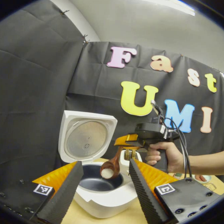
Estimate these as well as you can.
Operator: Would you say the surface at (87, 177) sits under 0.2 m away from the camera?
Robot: nope
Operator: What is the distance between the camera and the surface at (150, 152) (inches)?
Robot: 9.8 in
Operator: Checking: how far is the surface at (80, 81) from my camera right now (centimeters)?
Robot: 101.2 cm
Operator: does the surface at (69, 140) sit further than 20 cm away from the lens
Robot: yep
